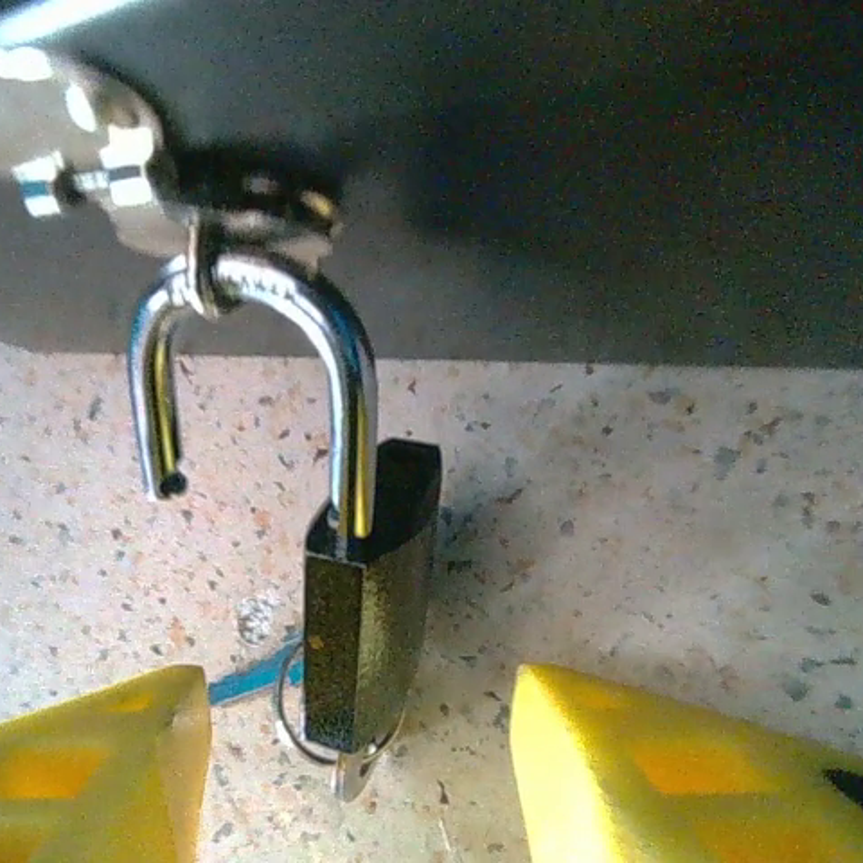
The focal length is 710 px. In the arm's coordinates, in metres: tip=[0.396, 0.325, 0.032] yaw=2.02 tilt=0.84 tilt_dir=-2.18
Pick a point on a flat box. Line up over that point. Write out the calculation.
Flat box: pixel (599, 180)
Going straight down, the gripper lands at: (360, 700)
Error right in the picture ≈ 0.040 m
Error up in the picture ≈ 0.045 m
Picture right, in the arm's axes = (cos(yaw), sin(yaw)) = (cos(2.02), sin(2.02)) = (-0.434, 0.901)
Picture up, in the arm's axes = (-sin(yaw), cos(yaw)) = (-0.901, -0.434)
Move = error right × picture right + error up × picture up = 0.040 × (-0.434, 0.901) + 0.045 × (-0.901, -0.434) = (-0.058, 0.017) m
Goal = tip + move = (0.396, 0.325) + (-0.058, 0.017) = (0.338, 0.342) m
Length of the move = √((-0.058)² + 0.017²) = 0.060 m
Lined up to begin with (within 0.02 m)? 0.060 ≥ 0.02, so no
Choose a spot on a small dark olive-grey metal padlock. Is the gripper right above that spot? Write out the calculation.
Small dark olive-grey metal padlock: pixel (369, 621)
Going straight down, the gripper lands at: (360, 700)
Error right in the picture ≈ 0.007 m
Error up in the picture ≈ 0.010 m
Picture right, in the arm's axes = (cos(yaw), sin(yaw)) = (cos(2.02), sin(2.02)) = (-0.434, 0.901)
Picture up, in the arm's axes = (-sin(yaw), cos(yaw)) = (-0.901, -0.434)
Move = error right × picture right + error up × picture up = 0.007 × (-0.434, 0.901) + 0.010 × (-0.901, -0.434) = (-0.012, 0.002) m
Goal = tip + move = (0.396, 0.325) + (-0.012, 0.002) = (0.384, 0.327) m
Length of the move = √((-0.012)² + 0.002²) = 0.012 m
Lined up (within 0.02 m)? 0.012 < 0.02, so yes
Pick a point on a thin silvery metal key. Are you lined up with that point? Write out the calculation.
Thin silvery metal key: pixel (351, 774)
Going straight down, the gripper lands at: (360, 700)
Error right in the picture ≈ -0.008 m
Error up in the picture ≈ -0.012 m
Picture right, in the arm's axes = (cos(yaw), sin(yaw)) = (cos(2.02), sin(2.02)) = (-0.434, 0.901)
Picture up, in the arm's axes = (-sin(yaw), cos(yaw)) = (-0.901, -0.434)
Move = error right × picture right + error up × picture up = -0.008 × (-0.434, 0.901) + (-0.012) × (-0.901, -0.434) = (0.014, -0.002) m
Goal = tip + move = (0.396, 0.325) + (0.014, -0.002) = (0.410, 0.323) m
Length of the move = √(0.014² + (-0.002)²) = 0.014 m
Lined up (within 0.02 m)? 0.014 < 0.02, so yes
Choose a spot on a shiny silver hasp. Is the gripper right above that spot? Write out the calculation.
Shiny silver hasp: pixel (42, 117)
Going straight down, the gripper lands at: (360, 700)
Error right in the picture ≈ 0.006 m, after correcting for the viewing angle (in raw pixels, the point is left of the landing spot)
Error up in the picture ≈ 0.047 m
Picture right, in the arm's axes = (cos(yaw), sin(yaw)) = (cos(2.02), sin(2.02)) = (-0.434, 0.901)
Picture up, in the arm's axes = (-sin(yaw), cos(yaw)) = (-0.901, -0.434)
Move = error right × picture right + error up × picture up = 0.006 × (-0.434, 0.901) + 0.047 × (-0.901, -0.434) = (-0.045, -0.015) m
Goal = tip + move = (0.396, 0.325) + (-0.045, -0.015) = (0.351, 0.310) m
Length of the move = √((-0.045)² + (-0.015)²) = 0.047 m
Lined up (within 0.02 m)? 0.047 ≥ 0.02, so no
